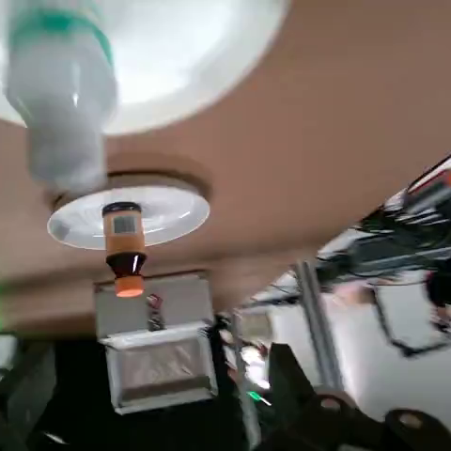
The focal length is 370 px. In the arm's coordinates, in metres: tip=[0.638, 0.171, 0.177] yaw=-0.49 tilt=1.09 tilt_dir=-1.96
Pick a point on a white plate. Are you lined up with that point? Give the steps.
White plate: pixel (183, 52)
Spot straight below the gripper: (118, 64)
Gap right in the picture ≈ 0.039 m
Gap up in the picture ≈ 0.003 m
Picture right, in the arm's axes = (cos(yaw), sin(yaw)) = (cos(-0.49), sin(-0.49)) = (0.882, -0.471)
Picture up, in the arm's axes = (-sin(yaw), cos(yaw)) = (0.471, 0.882)
Move = gap right · picture right + gap up · picture up = 0.039 · (0.882, -0.471) + 0.003 · (0.471, 0.882) = (0.036, -0.016) m
Target = tip + move = (0.638, 0.171) + (0.036, -0.016) = (0.674, 0.155) m
Length of the move = √(0.036² + (-0.016)²) = 0.039 m
Lined up (within 0.02 m)? 0.039 ≥ 0.02, so no
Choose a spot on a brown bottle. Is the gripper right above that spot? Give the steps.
Brown bottle: pixel (122, 218)
Spot straight below the gripper: (118, 64)
Gap right in the picture ≈ -0.035 m
Gap up in the picture ≈ -0.201 m
Picture right, in the arm's axes = (cos(yaw), sin(yaw)) = (cos(-0.49), sin(-0.49)) = (0.882, -0.471)
Picture up, in the arm's axes = (-sin(yaw), cos(yaw)) = (0.471, 0.882)
Move = gap right · picture right + gap up · picture up = -0.035 · (0.882, -0.471) + (-0.201) · (0.471, 0.882) = (-0.126, -0.161) m
Target = tip + move = (0.638, 0.171) + (-0.126, -0.161) = (0.512, 0.010) m
Length of the move = √((-0.126)² + (-0.161)²) = 0.204 m
Lined up (within 0.02 m)? 0.204 ≥ 0.02, so no
